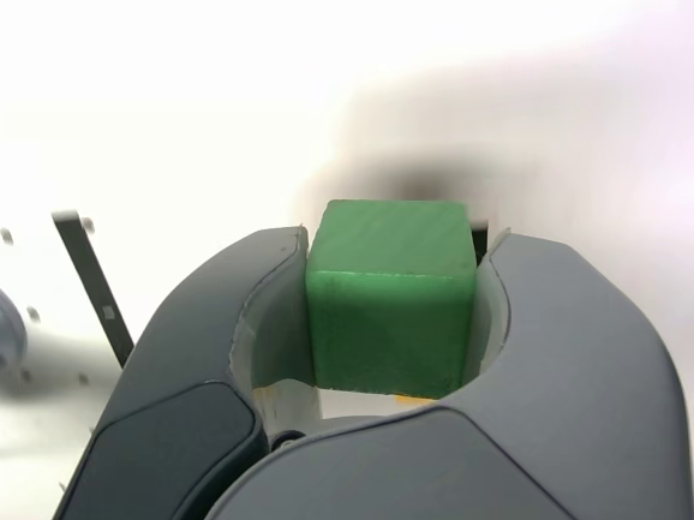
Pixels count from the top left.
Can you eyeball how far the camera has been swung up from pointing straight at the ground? 28 degrees.
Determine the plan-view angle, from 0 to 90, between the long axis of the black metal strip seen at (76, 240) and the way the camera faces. 8 degrees.
